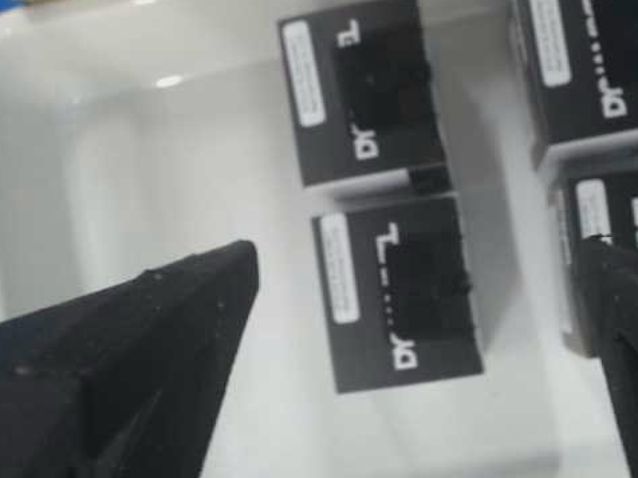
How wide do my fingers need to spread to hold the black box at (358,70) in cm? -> 4.6 cm
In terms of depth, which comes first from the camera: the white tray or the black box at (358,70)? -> the black box
